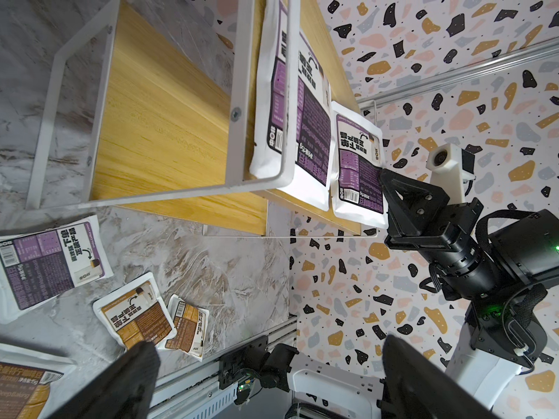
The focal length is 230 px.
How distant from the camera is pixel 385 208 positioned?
10.93 inches

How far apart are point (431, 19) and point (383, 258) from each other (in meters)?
0.604

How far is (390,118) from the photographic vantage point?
824 millimetres

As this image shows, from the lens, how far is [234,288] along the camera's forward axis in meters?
0.593

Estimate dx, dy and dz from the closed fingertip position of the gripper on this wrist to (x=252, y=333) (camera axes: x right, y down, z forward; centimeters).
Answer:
(-7.4, 27.5, 55.7)

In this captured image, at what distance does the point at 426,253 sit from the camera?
28.8cm

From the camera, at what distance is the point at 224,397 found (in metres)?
0.537

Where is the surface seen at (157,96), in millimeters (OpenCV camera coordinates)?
(-141, -121, 268)

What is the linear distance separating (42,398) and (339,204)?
40.5 cm

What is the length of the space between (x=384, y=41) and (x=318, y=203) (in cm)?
65.7

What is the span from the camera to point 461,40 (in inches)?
24.92

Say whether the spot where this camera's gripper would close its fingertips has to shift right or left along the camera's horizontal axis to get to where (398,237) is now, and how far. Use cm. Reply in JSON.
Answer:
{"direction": "right", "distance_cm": 14.6}

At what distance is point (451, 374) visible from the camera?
0.362 meters

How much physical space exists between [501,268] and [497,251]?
2.3 cm

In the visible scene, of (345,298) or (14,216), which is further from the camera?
(345,298)

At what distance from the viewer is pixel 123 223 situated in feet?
1.239

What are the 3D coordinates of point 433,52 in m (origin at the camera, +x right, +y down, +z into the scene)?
(0.413, -0.396, 0.667)

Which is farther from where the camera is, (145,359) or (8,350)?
(8,350)

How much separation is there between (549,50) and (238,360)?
1072mm

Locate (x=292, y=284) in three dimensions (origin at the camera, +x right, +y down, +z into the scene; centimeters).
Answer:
(4.8, 27.6, 90.9)

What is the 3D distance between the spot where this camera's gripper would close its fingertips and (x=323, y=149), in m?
0.140

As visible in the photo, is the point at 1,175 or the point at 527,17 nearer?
the point at 1,175

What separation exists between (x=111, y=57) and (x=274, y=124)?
0.688 ft

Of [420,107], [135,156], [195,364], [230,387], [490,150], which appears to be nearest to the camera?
[135,156]

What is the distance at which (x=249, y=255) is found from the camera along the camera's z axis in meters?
0.654

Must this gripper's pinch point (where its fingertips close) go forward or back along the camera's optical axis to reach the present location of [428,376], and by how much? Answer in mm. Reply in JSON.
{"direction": "back", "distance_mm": 23}

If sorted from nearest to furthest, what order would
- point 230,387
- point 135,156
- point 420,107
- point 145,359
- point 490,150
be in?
point 145,359
point 135,156
point 230,387
point 490,150
point 420,107
